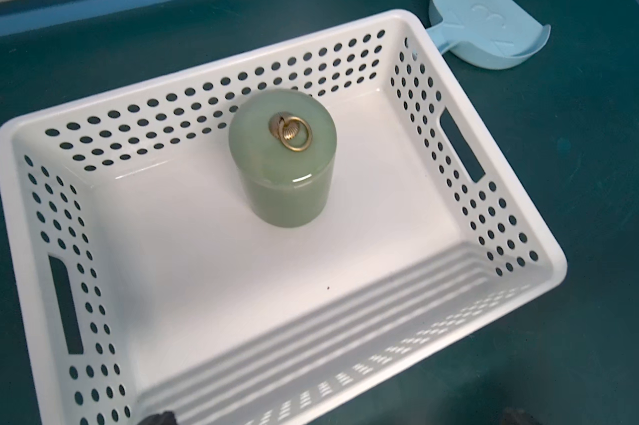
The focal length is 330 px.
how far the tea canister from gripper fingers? 16.9 cm.
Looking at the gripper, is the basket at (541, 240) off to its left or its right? Right.
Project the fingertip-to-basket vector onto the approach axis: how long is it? 15.1 cm.
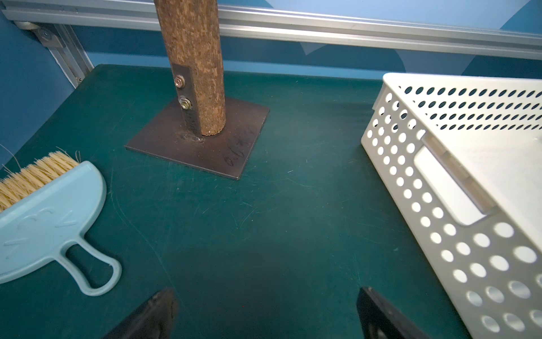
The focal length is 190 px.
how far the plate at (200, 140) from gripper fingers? 18.9 cm.
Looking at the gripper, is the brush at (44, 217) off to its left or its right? Left.
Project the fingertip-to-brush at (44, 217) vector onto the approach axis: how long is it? 6.8 cm.
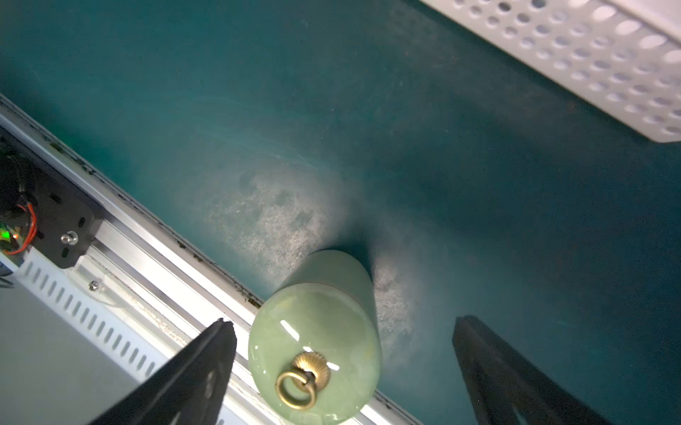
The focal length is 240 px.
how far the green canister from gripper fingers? 4.1 cm.
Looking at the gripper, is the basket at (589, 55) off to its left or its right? Right.
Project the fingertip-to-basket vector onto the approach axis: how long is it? 12.8 cm.
